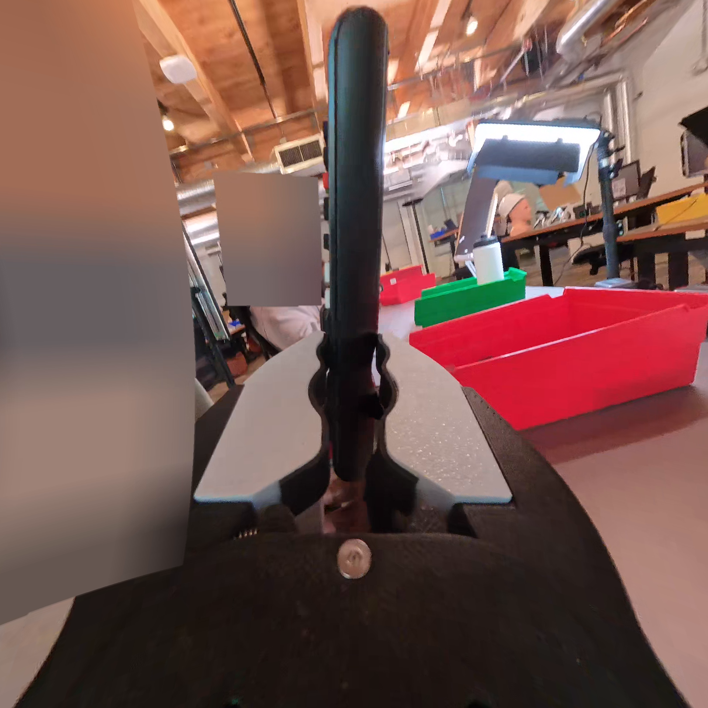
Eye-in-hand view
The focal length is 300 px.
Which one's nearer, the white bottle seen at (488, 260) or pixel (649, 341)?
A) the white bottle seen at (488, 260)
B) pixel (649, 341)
B) pixel (649, 341)
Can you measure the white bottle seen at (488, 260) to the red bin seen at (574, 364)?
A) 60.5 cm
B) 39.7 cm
A) 60.5 cm
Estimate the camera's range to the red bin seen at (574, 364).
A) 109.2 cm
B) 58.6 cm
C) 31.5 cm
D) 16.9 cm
C) 31.5 cm
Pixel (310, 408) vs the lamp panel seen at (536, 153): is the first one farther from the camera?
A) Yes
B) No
B) No
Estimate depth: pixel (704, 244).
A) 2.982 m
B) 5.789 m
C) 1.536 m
C) 1.536 m
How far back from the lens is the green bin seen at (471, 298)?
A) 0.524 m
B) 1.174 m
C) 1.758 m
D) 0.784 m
D) 0.784 m
